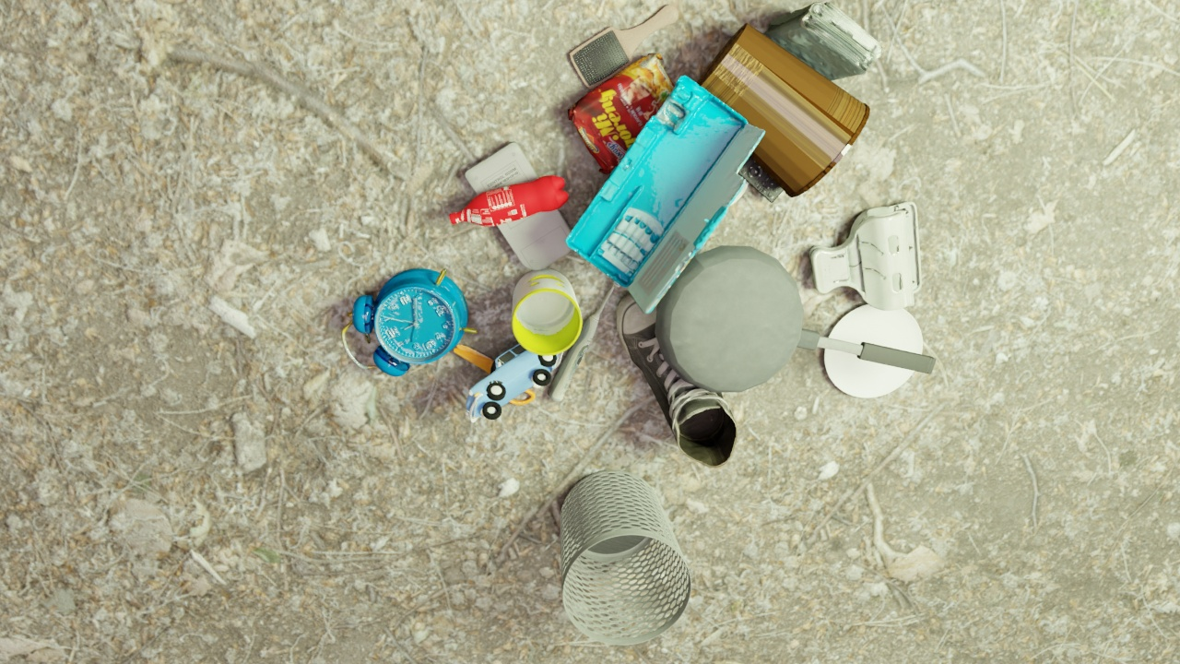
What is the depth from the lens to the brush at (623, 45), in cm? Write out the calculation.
Opposite edges: (575, 73), (678, 8)
Actual span across the view ≈ 14.1 cm
Span in pixels = √((678 - 575)² + (73 - 8)²) = 122 px
Focal length ≈ 850 px
Depth = focal length × actual span / span in pixels = 850 × 14.1 / 122 = 98.2 cm
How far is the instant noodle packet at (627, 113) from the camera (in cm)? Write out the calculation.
Opposite edges: (583, 142), (670, 81)
Actual span across the view ≈ 12.6 cm
Span in pixels = √((670 - 583)² + (142 - 81)²) = 106 px
Depth = focal length × actual span / span in pixels = 850 × 12.6 / 106 = 101.0 cm
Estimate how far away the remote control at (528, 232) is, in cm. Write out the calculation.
Opposite edges: (489, 155), (556, 261)
Actual span across the view ≈ 15.3 cm
Span in pixels = √((556 - 489)² + (261 - 155)²) = 125 px
Depth = focal length × actual span / span in pixels = 850 × 15.3 / 125 = 104.0 cm
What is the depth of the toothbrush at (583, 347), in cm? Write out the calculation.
Opposite edges: (610, 286), (551, 400)
Actual span across the view ≈ 16.7 cm
Span in pixels = √((610 - 551)² + (400 - 286)²) = 128 px
Depth = focal length × actual span / span in pixels = 850 × 16.7 / 128 = 110.9 cm
